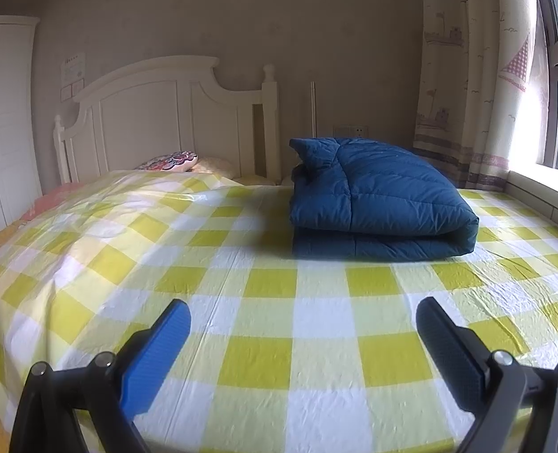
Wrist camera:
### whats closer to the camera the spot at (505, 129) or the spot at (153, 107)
the spot at (505, 129)

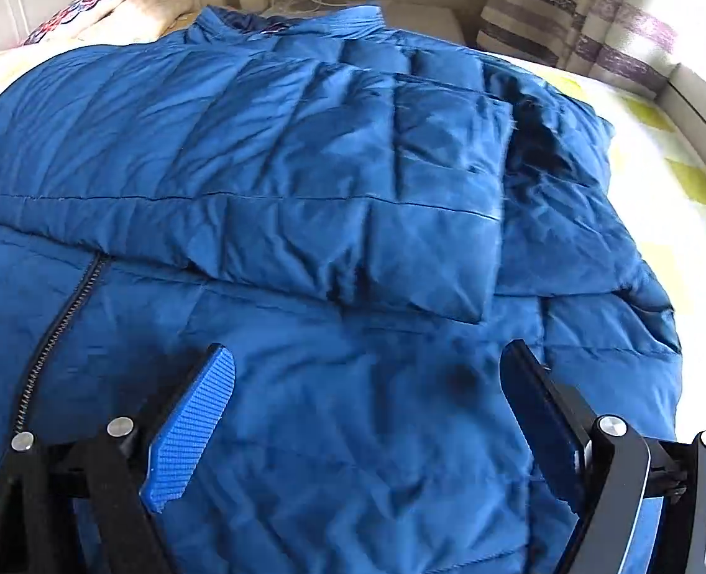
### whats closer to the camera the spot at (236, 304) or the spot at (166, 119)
the spot at (236, 304)

